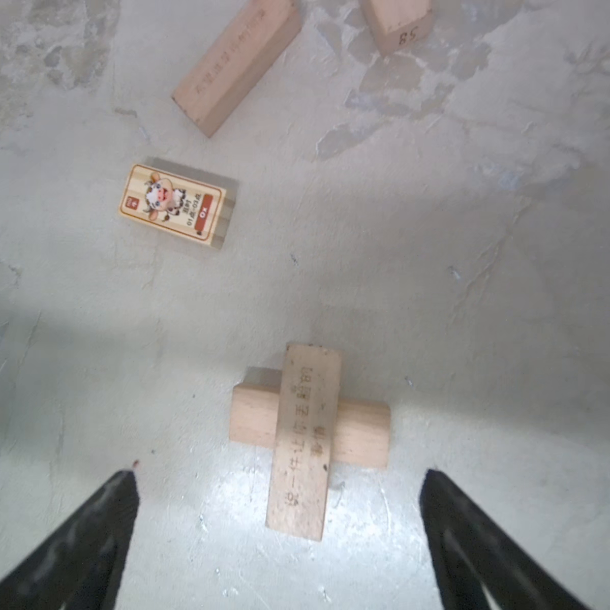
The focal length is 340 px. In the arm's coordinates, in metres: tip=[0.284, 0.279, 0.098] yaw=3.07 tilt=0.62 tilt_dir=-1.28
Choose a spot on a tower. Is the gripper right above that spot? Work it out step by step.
Tower: at (307, 422)
Where the gripper would land: (307, 440)
Offset right in the image ≈ 0.000 m
Offset up in the image ≈ 0.007 m
Image right, in the arm's axes = (cos(yaw), sin(yaw)) = (cos(3.07), sin(3.07)) = (-0.997, 0.072)
Image up, in the arm's axes = (-sin(yaw), cos(yaw)) = (-0.072, -0.997)
Move = offset right * image right + offset up * image up = 0.000 * (-0.997, 0.072) + 0.007 * (-0.072, -0.997) = (-0.001, -0.007) m
Goal = tip + move = (0.284, 0.279) + (-0.001, -0.007) = (0.283, 0.272) m
Length of the move = sqrt((-0.001)^2 + (-0.007)^2) = 0.007 m
Lined up (within 0.02 m)? 0.007 < 0.02, so yes
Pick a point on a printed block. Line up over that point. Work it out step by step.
Printed block: at (175, 204)
Where the gripper would land: (307, 440)
Offset right in the image ≈ -0.071 m
Offset up in the image ≈ 0.107 m
Image right, in the arm's axes = (cos(yaw), sin(yaw)) = (cos(3.07), sin(3.07)) = (-0.997, 0.072)
Image up, in the arm's axes = (-sin(yaw), cos(yaw)) = (-0.072, -0.997)
Move = offset right * image right + offset up * image up = -0.071 * (-0.997, 0.072) + 0.107 * (-0.072, -0.997) = (0.063, -0.112) m
Goal = tip + move = (0.284, 0.279) + (0.063, -0.112) = (0.347, 0.167) m
Length of the move = sqrt(0.063^2 + (-0.112)^2) = 0.129 m
Lined up already (within 0.02 m)? 0.129 >= 0.02, so no
